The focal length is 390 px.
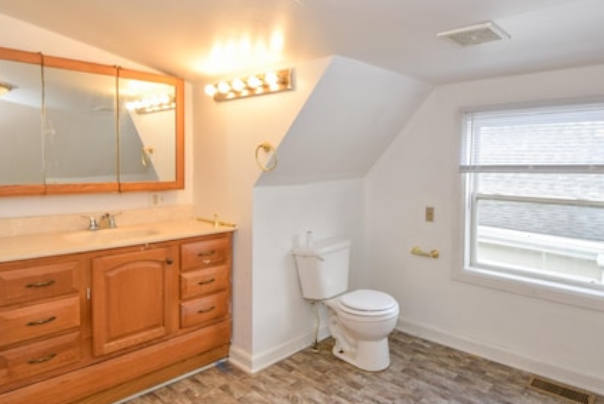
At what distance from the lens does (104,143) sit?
107 inches

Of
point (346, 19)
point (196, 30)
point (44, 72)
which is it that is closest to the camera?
point (346, 19)

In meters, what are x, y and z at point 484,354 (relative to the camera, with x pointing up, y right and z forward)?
(-1.08, 1.31, 2.71)

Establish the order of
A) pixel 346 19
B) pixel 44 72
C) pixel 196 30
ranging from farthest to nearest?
pixel 44 72
pixel 196 30
pixel 346 19

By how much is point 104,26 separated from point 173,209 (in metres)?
1.32

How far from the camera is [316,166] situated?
2.81m

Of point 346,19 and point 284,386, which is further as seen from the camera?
point 284,386

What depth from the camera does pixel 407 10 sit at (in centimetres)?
157

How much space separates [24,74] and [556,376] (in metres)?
3.72

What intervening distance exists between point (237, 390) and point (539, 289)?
6.59ft

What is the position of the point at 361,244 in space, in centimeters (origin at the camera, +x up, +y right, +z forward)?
(-37, 55, 342)

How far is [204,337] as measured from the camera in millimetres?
2728

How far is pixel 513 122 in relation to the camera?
249cm

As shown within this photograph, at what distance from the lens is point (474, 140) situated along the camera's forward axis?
8.82ft

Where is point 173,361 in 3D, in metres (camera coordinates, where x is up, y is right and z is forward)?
(-0.98, -0.77, 2.60)

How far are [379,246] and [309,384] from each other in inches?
50.3

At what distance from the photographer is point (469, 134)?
270cm

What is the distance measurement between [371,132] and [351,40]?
1006mm

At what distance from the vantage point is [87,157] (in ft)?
8.78

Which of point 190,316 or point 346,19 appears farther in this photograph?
point 190,316

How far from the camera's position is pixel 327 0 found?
1.58 meters

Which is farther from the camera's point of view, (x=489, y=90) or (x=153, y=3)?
(x=489, y=90)

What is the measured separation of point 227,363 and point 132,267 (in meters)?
0.97
